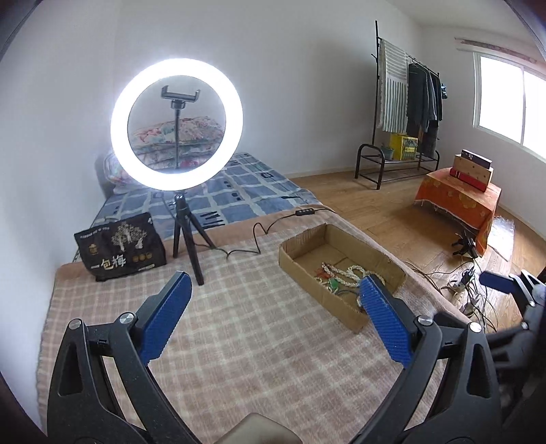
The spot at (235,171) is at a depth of 1.218 m.
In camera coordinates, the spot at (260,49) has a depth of 1.299 m.
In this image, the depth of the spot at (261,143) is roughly 1.707 m.
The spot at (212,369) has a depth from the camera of 0.267 m.
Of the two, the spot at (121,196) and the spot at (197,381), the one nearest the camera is the spot at (197,381).
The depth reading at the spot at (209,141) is 1.038 m.
